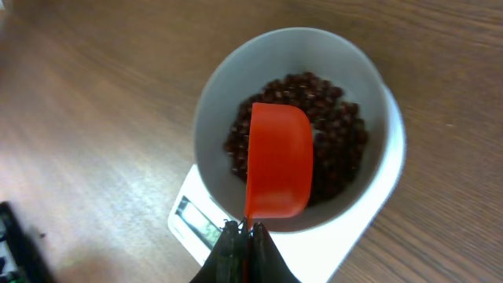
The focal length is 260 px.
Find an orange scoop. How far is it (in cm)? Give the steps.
Location: (280, 148)
Edges: (277, 217), (283, 105)
Apparent span = sqrt((283 - 277)^2 + (217 - 105)^2) = 112 px
True span ≈ 5.1 cm
Distance = focal length * true span / apparent span = 260 * 5.1 / 112 = 11.8 cm
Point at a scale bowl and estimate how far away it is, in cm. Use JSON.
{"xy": [294, 50], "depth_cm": 16.6}
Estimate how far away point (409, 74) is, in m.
0.195
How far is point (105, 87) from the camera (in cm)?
38.5
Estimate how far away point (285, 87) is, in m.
0.190
